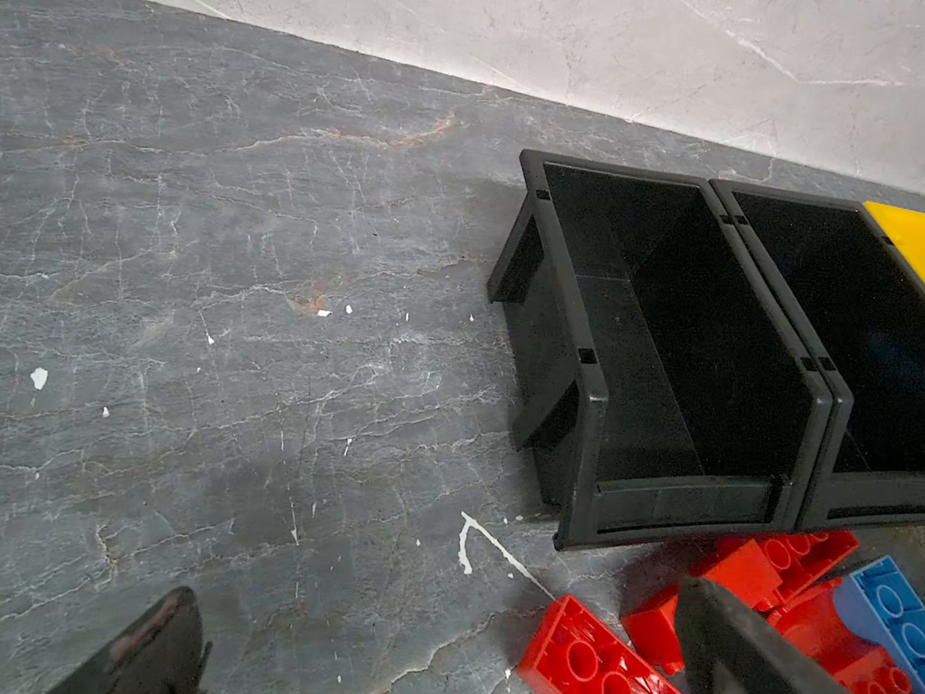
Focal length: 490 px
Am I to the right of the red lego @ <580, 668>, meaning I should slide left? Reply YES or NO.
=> NO
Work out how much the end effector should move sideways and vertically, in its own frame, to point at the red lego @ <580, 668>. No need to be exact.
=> right 5 cm, down 11 cm
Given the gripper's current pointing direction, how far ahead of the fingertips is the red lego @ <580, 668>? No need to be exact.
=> ~6 cm
